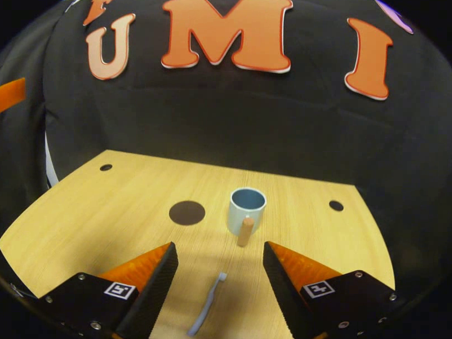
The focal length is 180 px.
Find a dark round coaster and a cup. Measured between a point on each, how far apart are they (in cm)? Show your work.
Dark round coaster: at (187, 211), depth ≈ 43.6 cm
Cup: at (249, 202), depth ≈ 40.0 cm
Gap in the image plane ≈ 15.5 cm
Depth gap = 43.6 - 40.0 = 3.6 cm
Straight-line distance = √(gap in the image plane² + depth gap²) = √(15.5² + 3.6²) = 15.9 cm
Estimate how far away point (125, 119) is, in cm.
64.9
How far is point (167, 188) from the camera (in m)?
0.53
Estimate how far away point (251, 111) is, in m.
0.51
